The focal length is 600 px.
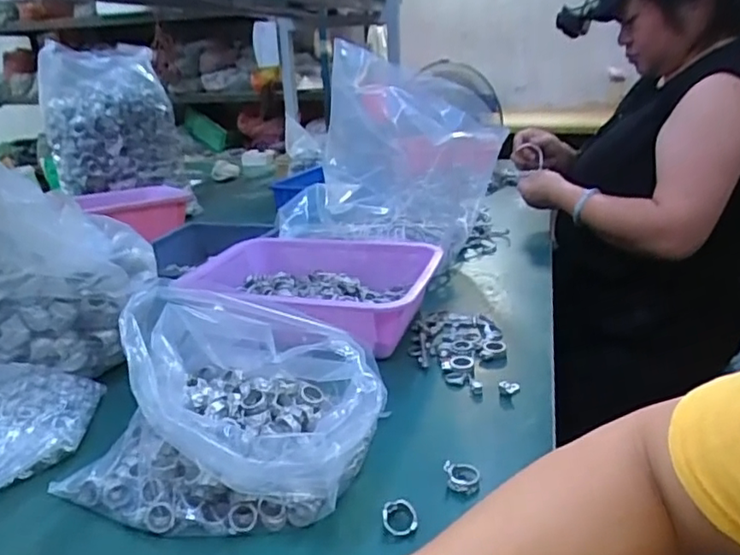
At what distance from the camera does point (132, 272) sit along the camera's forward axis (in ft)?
2.110

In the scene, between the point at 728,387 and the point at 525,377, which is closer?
the point at 728,387

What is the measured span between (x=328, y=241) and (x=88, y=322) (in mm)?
334

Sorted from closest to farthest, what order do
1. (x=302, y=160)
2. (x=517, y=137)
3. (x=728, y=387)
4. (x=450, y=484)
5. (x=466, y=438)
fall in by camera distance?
(x=728, y=387) → (x=450, y=484) → (x=466, y=438) → (x=517, y=137) → (x=302, y=160)

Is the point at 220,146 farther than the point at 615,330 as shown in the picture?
Yes

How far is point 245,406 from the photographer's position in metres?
0.487

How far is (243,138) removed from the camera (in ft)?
9.350

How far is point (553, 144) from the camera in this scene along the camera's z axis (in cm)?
105.8

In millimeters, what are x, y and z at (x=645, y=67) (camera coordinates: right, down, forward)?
(434, -330, 939)

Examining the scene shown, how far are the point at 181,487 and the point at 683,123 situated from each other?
2.607ft

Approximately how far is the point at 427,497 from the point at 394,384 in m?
0.160

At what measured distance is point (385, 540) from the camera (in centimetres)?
42.5

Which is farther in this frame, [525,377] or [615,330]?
[615,330]

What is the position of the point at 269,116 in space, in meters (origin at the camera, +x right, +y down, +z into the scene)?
(-0.426, -0.684, 2.534)

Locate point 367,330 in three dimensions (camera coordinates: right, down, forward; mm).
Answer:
(-3, 56, 629)

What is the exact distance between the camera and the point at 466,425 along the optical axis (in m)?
0.550

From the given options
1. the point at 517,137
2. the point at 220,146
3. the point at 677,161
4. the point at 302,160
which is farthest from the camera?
the point at 220,146

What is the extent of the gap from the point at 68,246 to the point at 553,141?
2.659 feet

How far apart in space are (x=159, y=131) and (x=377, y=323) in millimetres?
891

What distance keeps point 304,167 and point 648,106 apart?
76.3 centimetres

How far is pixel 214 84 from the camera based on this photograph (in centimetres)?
264.2

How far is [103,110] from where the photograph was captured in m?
1.228

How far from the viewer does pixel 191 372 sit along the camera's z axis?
0.585 m
